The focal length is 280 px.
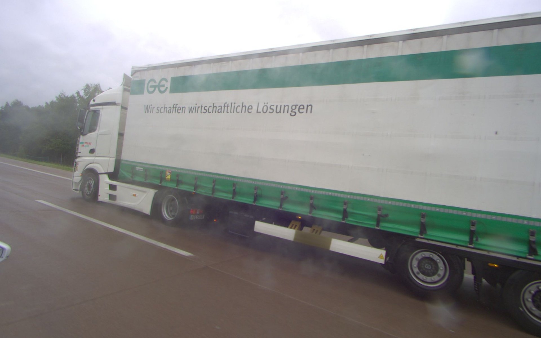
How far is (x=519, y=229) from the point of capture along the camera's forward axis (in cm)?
363

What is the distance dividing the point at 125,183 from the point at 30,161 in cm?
2398

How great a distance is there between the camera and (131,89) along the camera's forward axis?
26.2 ft

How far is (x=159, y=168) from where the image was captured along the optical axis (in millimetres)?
7059

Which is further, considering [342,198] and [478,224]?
[342,198]

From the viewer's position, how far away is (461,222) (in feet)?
12.8

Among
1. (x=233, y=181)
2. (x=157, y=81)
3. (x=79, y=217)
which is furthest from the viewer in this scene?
(x=157, y=81)

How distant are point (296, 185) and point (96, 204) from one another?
21.2 feet

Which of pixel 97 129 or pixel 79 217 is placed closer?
pixel 79 217

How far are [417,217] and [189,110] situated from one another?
17.2 feet

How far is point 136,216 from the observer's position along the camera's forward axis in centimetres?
732

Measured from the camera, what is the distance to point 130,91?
7971 mm

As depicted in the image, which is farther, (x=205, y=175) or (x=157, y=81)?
(x=157, y=81)

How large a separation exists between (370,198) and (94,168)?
824cm

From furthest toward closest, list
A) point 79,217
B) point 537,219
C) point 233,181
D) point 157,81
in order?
point 157,81 → point 79,217 → point 233,181 → point 537,219

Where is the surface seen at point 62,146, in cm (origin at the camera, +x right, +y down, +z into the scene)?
(-3701, -508, 4923)

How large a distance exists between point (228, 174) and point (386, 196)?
3117mm

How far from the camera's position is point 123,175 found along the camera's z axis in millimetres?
7808

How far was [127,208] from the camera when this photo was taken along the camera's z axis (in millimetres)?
7564

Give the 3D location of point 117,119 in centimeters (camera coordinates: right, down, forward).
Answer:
(-445, -160, 803)

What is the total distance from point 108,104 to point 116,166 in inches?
78.1

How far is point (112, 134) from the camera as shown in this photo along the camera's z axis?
8.18m

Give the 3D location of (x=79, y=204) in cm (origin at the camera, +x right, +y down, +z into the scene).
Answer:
(-553, 79, 802)
